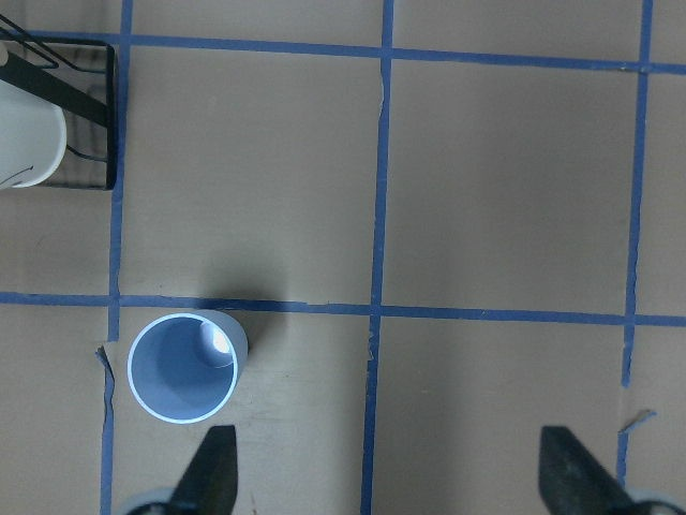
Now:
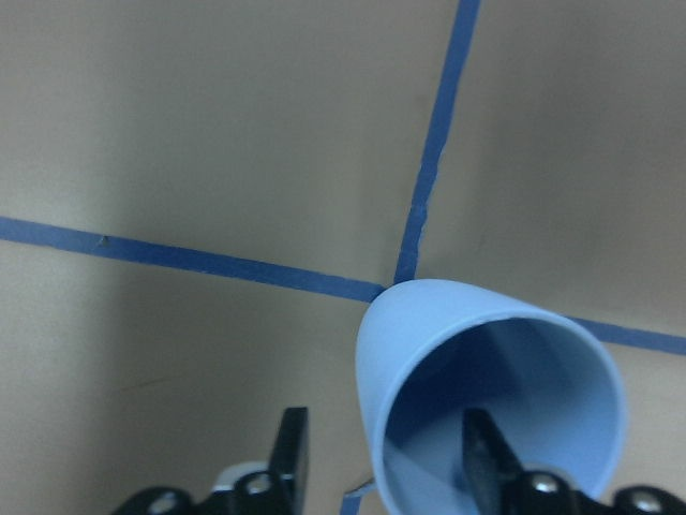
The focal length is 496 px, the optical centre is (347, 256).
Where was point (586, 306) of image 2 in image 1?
out of view
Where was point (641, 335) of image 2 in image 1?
out of view
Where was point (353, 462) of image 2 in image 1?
[622, 409]
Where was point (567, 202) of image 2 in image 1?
out of view
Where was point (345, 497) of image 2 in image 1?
[619, 434]
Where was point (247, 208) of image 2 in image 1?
[537, 250]
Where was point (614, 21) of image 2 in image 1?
out of view
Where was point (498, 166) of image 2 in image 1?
out of view
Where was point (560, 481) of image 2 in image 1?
on the gripper
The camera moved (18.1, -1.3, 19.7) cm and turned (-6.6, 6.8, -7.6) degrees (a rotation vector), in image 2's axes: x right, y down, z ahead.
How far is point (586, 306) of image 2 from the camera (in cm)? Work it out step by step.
Match in image 1: out of view, so can't triangulate
Depth ≈ 30.8 cm
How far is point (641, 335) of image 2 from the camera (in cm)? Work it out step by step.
Match in image 1: out of view, so can't triangulate
Depth ≈ 31.3 cm
